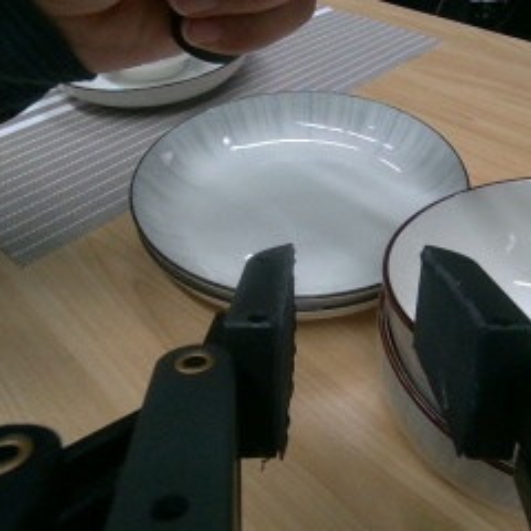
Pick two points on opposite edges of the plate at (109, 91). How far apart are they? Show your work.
Actual span ≈ 12.0 cm
Opposite edges: (85, 99), (237, 70)
Span in pixels = √((237 − 85)² + (99 − 70)²) = 155 px
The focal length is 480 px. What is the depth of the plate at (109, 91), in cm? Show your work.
Distance = focal length × actual span ÷ span in pixels = 480 × 12.0 ÷ 155 = 37.2 cm
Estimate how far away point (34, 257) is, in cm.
27.2
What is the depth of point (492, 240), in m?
0.188
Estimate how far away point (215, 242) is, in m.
0.264
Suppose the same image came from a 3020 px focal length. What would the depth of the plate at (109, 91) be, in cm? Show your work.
Distance = focal length × actual span ÷ span in pixels = 3020 × 12.0 ÷ 155 = 233.8 cm
